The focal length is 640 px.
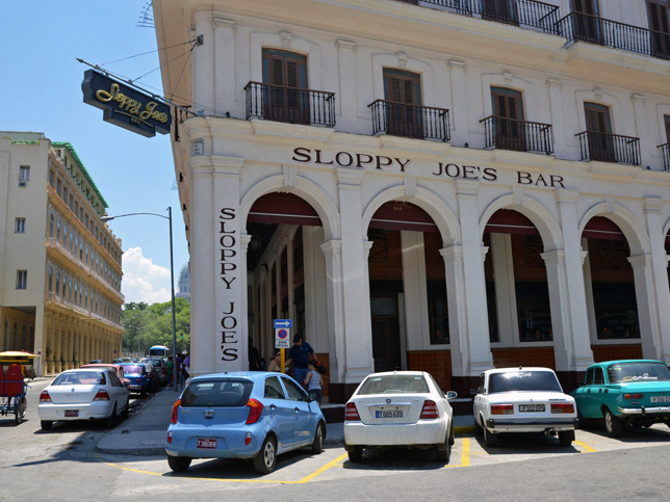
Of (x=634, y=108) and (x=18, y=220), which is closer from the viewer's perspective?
(x=634, y=108)

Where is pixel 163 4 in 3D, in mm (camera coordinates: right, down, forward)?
(-4553, -6559, 17117)

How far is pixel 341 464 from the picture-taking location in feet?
33.8

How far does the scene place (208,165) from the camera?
15.5 metres

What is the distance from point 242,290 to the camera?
15.2 meters

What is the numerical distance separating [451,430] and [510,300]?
39.3 feet

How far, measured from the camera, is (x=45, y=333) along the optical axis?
4940 cm

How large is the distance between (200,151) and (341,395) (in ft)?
22.5

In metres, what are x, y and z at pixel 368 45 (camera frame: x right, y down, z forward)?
(0.95, -5.78, 18.12)

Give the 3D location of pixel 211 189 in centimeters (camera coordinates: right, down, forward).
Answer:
(-297, -148, 1549)

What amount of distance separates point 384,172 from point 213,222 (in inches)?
193

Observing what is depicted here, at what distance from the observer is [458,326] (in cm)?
1761

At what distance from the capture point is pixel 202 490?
27.1 ft

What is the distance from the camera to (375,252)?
20.9m

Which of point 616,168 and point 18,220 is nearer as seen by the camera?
point 616,168

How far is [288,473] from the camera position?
372 inches

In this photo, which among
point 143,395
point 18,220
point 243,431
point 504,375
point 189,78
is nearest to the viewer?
point 243,431

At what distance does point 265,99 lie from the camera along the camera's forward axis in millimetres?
16423

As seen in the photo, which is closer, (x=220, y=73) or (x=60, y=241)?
(x=220, y=73)

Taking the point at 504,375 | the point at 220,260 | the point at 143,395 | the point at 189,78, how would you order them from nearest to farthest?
the point at 504,375 → the point at 220,260 → the point at 189,78 → the point at 143,395

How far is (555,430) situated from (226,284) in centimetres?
783

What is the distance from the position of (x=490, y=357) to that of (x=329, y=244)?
5.44 metres

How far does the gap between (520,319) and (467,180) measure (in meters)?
6.31
